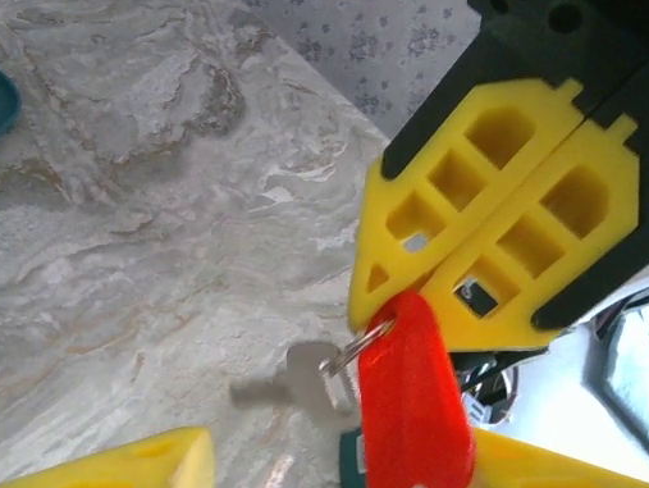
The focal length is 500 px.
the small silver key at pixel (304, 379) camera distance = 43.8 cm
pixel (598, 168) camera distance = 9.0 cm
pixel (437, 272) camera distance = 10.3 cm
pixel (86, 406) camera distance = 33.3 cm
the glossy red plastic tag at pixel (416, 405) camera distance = 8.2 cm
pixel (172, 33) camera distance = 56.3 cm
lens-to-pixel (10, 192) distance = 37.7 cm
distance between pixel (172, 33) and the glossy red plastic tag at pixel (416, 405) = 57.7 cm
